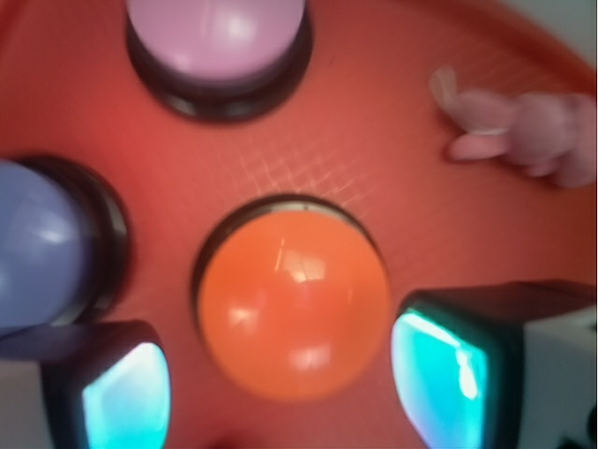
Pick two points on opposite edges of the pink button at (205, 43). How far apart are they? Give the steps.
Physical size ≈ 6.0 cm
Edge pixels: (142, 43), (291, 43)
Size in pixels = 291 - 142 = 149 px
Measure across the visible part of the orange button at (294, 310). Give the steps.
Physical size ≈ 7.0 cm
Edge pixels: (294, 210), (294, 399)
Size in pixels = 399 - 210 = 189 px
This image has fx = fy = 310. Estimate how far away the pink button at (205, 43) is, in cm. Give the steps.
Depth = focal length * physical size / size in pixels = 310 * 6.0 / 149 = 12.5 cm
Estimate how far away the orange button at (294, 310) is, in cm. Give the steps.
Depth = focal length * physical size / size in pixels = 310 * 7.0 / 189 = 11.5 cm
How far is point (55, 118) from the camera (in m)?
0.138
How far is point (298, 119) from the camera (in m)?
0.149
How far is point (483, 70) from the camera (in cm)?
15.9
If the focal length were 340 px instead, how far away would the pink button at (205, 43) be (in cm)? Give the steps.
Depth = focal length * physical size / size in pixels = 340 * 6.0 / 149 = 13.7 cm
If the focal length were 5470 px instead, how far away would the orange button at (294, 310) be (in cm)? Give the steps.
Depth = focal length * physical size / size in pixels = 5470 * 7.0 / 189 = 202.6 cm
